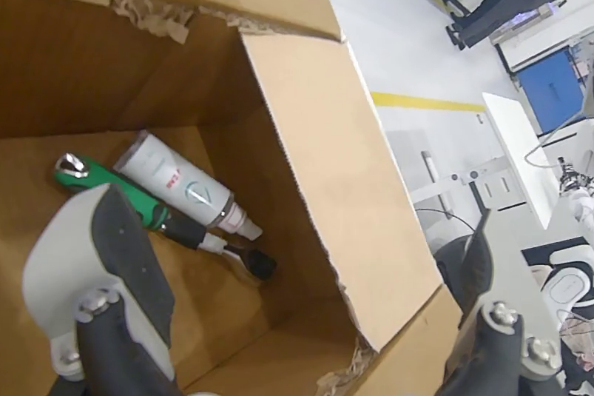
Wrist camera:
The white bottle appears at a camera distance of 0.28m.
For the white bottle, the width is 0.04m.
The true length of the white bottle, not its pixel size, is 0.14m.
